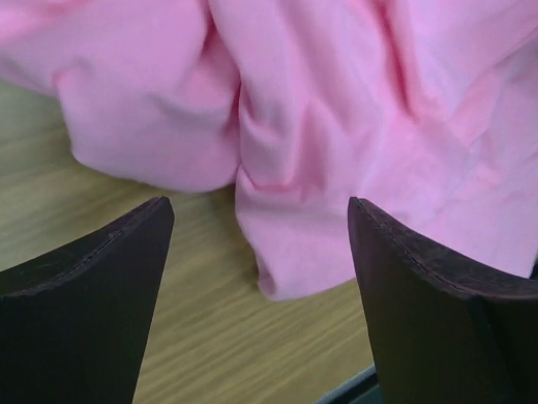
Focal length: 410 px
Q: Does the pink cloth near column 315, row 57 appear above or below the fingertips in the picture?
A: Above
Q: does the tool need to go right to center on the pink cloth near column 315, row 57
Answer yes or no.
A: Yes
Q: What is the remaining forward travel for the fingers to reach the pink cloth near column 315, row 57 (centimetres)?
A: About 6.9 centimetres
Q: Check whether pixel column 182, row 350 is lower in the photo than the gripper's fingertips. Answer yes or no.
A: Yes
